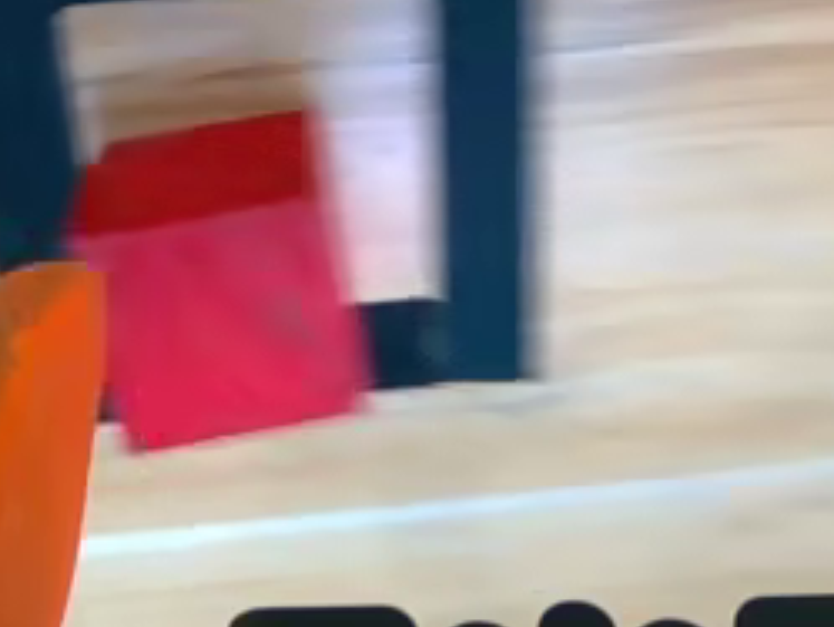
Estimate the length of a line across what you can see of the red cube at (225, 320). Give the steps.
Physical size ≈ 5.4 cm
Opposite edges: (175, 130), (255, 432)
Size in the image = sqrt((255 - 175)^2 + (432 - 130)^2) = 312 px
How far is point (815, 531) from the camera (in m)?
0.288
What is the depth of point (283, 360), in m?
0.206
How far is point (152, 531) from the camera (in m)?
0.269
